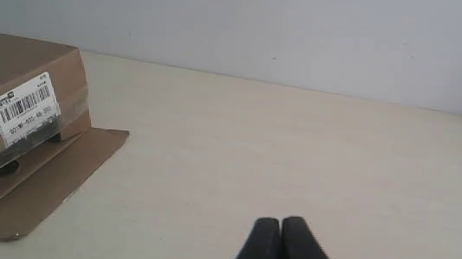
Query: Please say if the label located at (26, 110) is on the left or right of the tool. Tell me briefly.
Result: Easy: left.
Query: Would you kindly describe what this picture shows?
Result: A brown cardboard box with a white barcode label and an open flap sits at the left of a mostly empty pale surface, with a plain greyish wall behind it and two dark gripper tips at the bottom edge.
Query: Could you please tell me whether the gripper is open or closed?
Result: The gripper looks closed, as its two dark fingertips are touching or nearly so.
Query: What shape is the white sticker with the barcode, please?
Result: The white sticker is roughly rectangular.
